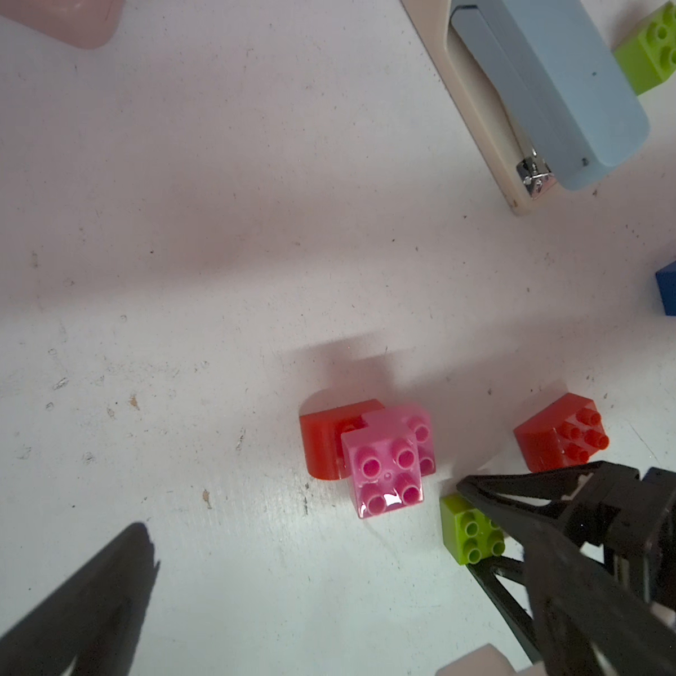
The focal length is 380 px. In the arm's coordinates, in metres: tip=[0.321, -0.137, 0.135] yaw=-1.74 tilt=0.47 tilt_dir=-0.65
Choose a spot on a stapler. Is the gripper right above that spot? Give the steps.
Stapler: pixel (540, 90)
Going straight down, the gripper lands at: (283, 416)
Error right in the picture: about 0.115 m
Error up in the picture: about 0.151 m
Picture right, in the arm's axes = (cos(yaw), sin(yaw)) = (cos(-1.74), sin(-1.74)) = (-0.168, -0.986)
Picture up, in the arm's axes = (-sin(yaw), cos(yaw)) = (0.986, -0.168)
Move = error right * picture right + error up * picture up = 0.115 * (-0.168, -0.986) + 0.151 * (0.986, -0.168) = (0.130, -0.139) m
Goal = tip + move = (0.321, -0.137) + (0.130, -0.139) = (0.451, -0.276) m
Distance to move = sqrt(0.130^2 + (-0.139)^2) = 0.190 m
Lined up (within 0.02 m)? 0.190 >= 0.02, so no
